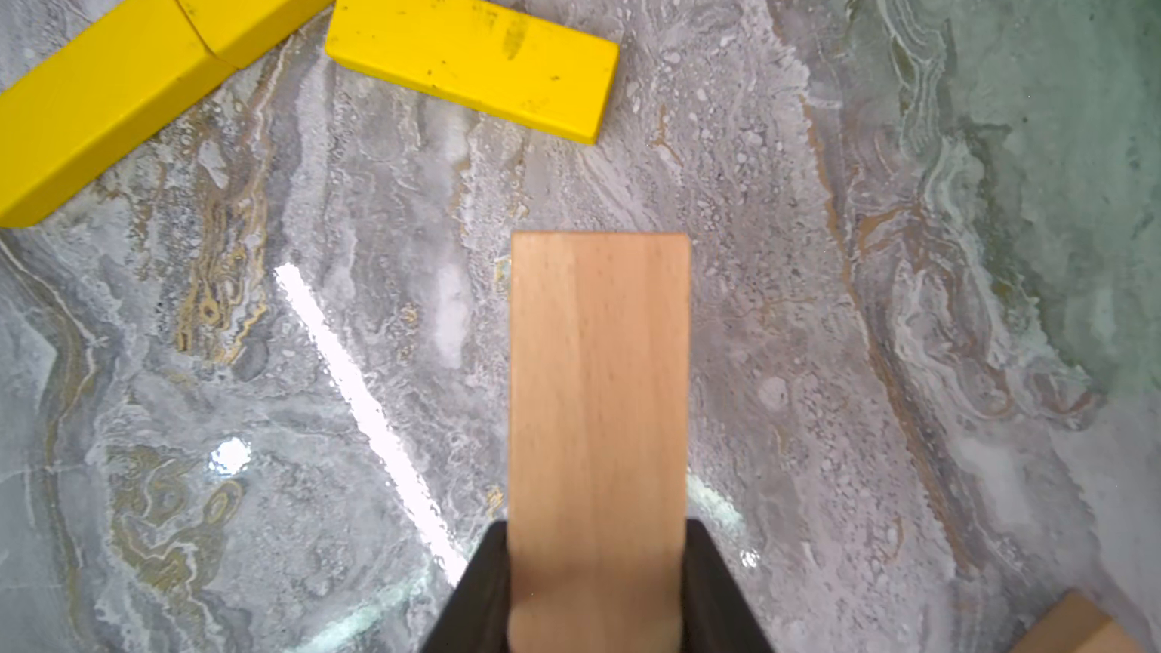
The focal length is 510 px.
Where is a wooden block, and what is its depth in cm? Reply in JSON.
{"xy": [597, 287], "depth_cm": 8.3}
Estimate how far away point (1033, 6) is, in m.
0.172
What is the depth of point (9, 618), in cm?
18.0
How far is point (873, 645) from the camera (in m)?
0.176
